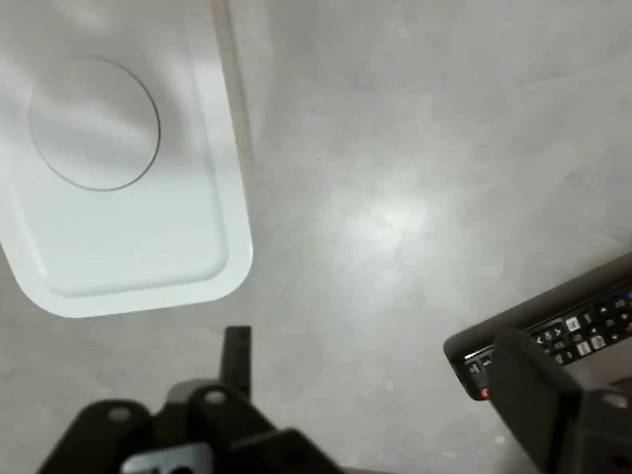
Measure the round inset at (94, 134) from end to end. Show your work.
Actual size ≈ 5.0 cm
Edges: (94, 58), (94, 189)
Apparent size = 189 − 58 = 131 px
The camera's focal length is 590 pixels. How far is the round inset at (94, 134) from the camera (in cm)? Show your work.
Depth = focal length × actual size ÷ apparent size = 590 × 5.0 ÷ 131 = 22.5 cm
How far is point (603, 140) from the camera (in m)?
0.39
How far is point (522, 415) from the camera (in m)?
0.14
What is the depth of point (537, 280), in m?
0.43
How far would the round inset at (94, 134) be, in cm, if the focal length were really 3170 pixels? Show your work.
Depth = focal length × actual size ÷ apparent size = 3170 × 5.0 ÷ 131 = 121.0 cm
